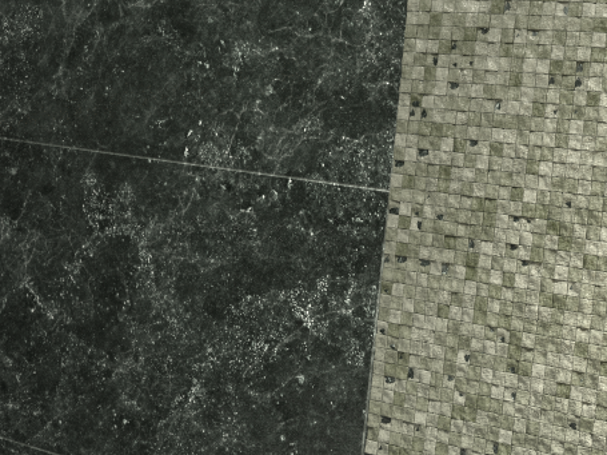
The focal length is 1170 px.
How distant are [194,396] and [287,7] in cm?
66

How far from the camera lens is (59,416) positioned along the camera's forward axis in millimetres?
2195

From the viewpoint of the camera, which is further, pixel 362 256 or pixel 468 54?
pixel 362 256

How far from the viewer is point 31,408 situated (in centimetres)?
224

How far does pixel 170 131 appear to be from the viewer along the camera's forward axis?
2.03 m

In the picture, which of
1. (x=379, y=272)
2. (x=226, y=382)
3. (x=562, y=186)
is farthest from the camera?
(x=226, y=382)

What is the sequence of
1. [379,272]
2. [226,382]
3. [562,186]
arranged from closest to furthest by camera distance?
[562,186], [379,272], [226,382]

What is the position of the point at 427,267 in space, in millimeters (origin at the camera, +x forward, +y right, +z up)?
(1730, 185, -60)

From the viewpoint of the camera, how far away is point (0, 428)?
2287 mm

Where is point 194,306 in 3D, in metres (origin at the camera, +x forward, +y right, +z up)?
(2.01, -0.18, -0.13)

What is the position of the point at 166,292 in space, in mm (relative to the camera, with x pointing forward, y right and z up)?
(2041, -227, -110)

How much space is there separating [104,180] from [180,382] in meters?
0.38

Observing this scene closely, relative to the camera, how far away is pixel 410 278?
175cm

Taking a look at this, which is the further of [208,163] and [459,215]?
[208,163]

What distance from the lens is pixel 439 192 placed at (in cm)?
171

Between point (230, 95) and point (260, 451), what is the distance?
1.91ft

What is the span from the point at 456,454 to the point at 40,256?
0.91m

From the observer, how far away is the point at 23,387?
7.38ft

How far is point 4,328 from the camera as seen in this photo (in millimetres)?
2279

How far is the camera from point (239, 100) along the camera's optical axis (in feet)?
6.38

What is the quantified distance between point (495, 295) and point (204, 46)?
2.22 ft

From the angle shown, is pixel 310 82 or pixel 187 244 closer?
pixel 310 82

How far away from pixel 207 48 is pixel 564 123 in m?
0.67
